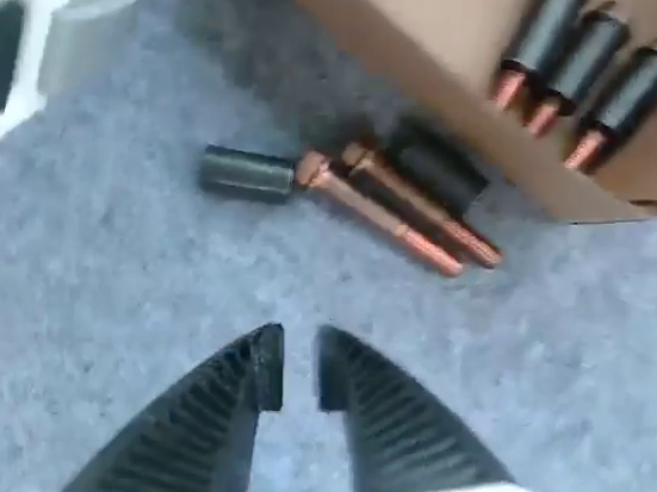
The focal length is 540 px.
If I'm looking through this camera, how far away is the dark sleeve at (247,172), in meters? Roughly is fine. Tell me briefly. 0.21 m or so.
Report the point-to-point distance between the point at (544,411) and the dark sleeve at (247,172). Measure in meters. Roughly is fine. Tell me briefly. Best guess: 0.15 m.
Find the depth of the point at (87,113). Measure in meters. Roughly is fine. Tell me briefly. Roughly 0.23 m from the viewpoint.
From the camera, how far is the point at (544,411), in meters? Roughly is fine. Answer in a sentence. It's roughly 0.22 m from the lens.
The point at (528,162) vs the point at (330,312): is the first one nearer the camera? Yes.
